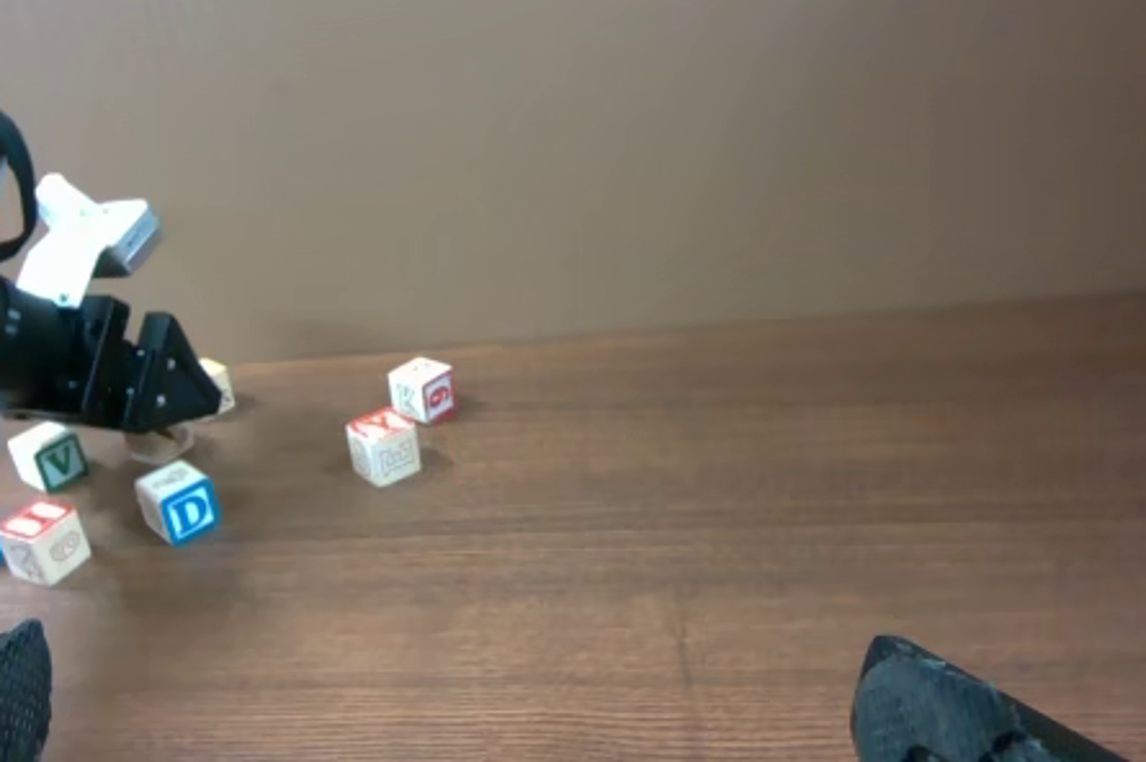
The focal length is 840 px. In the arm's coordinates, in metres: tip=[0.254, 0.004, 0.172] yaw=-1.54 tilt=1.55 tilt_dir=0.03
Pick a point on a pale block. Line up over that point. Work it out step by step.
Pale block: pixel (385, 444)
Where the gripper would land: below the picture
Offset right in the picture ≈ -0.056 m
Offset up in the picture ≈ 0.330 m
Picture right, in the arm's axes = (cos(yaw), sin(yaw)) = (cos(-1.54), sin(-1.54)) = (0.031, -1.000)
Picture up, in the arm's axes = (-sin(yaw), cos(yaw)) = (1.000, 0.031)
Move = offset right × picture right + offset up × picture up = -0.056 × (0.031, -1.000) + 0.330 × (1.000, 0.031) = (0.328, 0.066) m
New position = tip + move = (0.254, 0.004) + (0.328, 0.066) = (0.582, 0.070) m
Length of the move = √(0.328² + 0.066²) = 0.335 m
Lined up before moving (within 0.02 m)? 0.335 ≥ 0.02, so no
